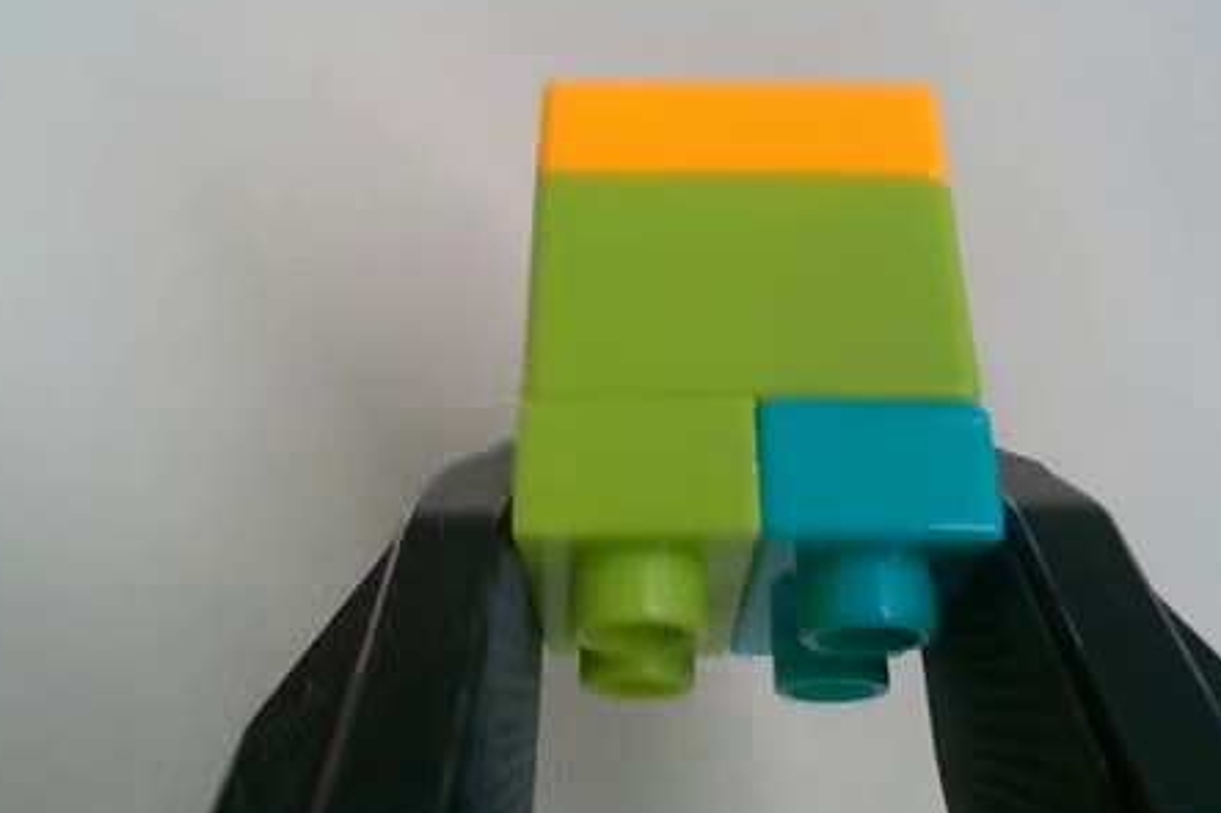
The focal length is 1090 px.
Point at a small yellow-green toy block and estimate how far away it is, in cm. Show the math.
Pixel: (638, 494)
Endpoints: (519, 548), (753, 548)
Size in the image = 753 - 519 = 234 px
Physical size ~ 1.6 cm
Depth = focal length * physical size / size in the image = 1090 * 1.6 / 234 = 7.5 cm
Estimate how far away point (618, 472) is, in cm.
7.3
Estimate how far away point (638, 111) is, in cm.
8.8
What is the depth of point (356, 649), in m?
0.067
